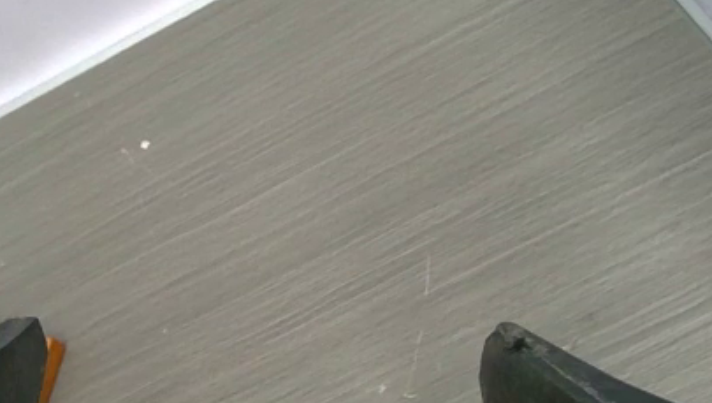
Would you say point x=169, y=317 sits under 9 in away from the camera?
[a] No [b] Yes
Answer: a
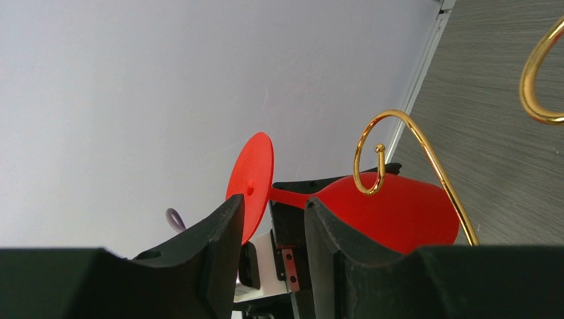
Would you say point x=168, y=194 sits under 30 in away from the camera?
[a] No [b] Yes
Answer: b
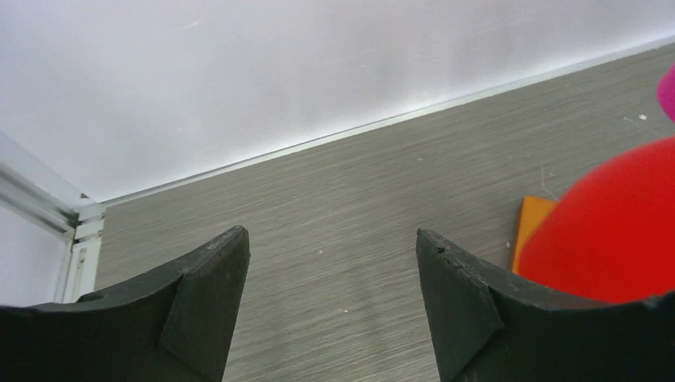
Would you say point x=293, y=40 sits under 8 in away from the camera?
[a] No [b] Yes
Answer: a
